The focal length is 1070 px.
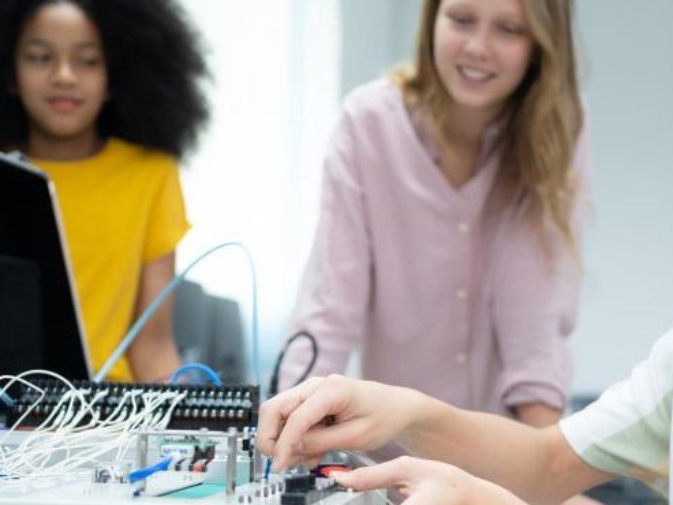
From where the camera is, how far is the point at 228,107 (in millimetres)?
4396

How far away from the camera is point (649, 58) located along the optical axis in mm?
4138

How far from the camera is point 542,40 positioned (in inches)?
68.3

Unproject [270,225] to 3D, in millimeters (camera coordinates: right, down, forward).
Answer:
(-261, -105, 4298)

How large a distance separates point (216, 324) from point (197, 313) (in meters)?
0.19

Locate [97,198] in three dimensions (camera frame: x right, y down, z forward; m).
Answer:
(-0.38, -0.09, 1.74)

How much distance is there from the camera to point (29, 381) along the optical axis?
1.09m

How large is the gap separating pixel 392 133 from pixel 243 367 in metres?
1.34

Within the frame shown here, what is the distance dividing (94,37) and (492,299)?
83 cm

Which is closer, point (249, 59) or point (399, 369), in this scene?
point (399, 369)

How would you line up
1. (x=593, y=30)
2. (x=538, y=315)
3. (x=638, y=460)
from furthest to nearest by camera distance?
(x=593, y=30) > (x=538, y=315) > (x=638, y=460)

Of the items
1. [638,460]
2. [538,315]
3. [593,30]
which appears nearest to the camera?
[638,460]

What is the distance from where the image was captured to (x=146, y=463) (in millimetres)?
779

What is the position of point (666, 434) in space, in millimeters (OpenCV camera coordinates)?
(344, 189, 1091)

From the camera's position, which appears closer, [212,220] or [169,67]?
[169,67]

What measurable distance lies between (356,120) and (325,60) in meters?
2.56

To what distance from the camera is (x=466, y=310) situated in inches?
71.4

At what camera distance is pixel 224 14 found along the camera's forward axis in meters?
4.44

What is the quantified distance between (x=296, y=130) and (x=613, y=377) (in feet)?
5.20

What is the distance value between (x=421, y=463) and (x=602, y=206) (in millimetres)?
3592

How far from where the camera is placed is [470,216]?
180 centimetres

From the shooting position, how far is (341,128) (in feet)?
6.09

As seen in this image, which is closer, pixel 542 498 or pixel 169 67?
pixel 542 498
